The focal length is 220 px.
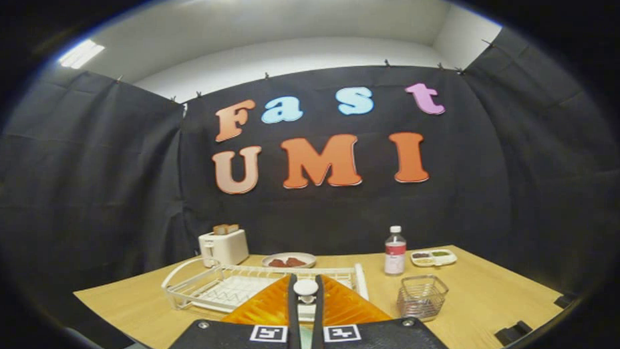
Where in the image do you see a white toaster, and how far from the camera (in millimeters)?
(224,245), 681 millimeters

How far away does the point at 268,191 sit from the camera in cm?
102.0

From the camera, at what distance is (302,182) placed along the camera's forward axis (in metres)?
0.99

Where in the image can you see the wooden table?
(488,306)

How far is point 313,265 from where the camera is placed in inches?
30.04

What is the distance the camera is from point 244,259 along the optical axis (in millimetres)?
824

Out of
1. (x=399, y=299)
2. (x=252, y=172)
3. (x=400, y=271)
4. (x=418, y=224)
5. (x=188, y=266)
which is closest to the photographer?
(x=399, y=299)

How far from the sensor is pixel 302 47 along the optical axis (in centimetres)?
128.4

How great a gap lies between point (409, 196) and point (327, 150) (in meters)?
0.43

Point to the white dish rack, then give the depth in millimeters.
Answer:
(214,289), 479 millimeters

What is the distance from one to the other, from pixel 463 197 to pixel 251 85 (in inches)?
51.07

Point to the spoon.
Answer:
(305,288)

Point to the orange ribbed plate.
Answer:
(351, 308)

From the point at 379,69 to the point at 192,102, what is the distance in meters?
1.17

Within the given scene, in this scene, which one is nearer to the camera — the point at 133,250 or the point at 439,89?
the point at 133,250

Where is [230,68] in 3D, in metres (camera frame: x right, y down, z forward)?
(-0.561, -0.915, 1.357)

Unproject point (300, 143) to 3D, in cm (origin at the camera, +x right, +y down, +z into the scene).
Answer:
(-4.4, -16.9, 102.4)

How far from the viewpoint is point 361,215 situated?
2.986ft

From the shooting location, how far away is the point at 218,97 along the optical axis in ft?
3.93

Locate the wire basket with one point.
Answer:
(421, 297)

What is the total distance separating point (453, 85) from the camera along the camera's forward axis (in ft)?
2.96

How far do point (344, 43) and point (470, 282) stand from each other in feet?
5.24
